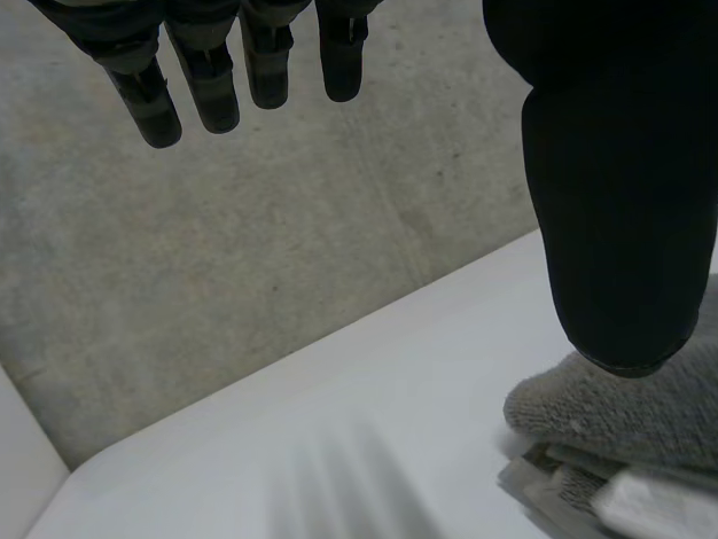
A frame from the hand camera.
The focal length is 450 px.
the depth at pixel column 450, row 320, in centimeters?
56.6 cm
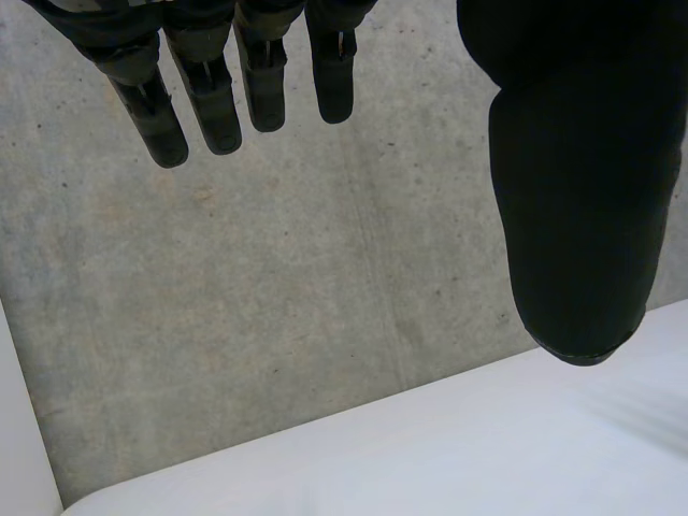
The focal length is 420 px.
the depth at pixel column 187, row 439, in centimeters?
67.8 cm
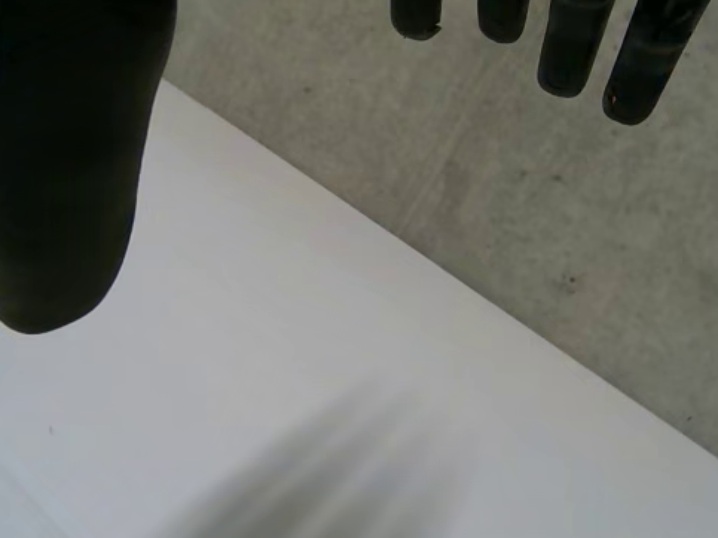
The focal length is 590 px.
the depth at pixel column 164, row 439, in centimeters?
35.7 cm
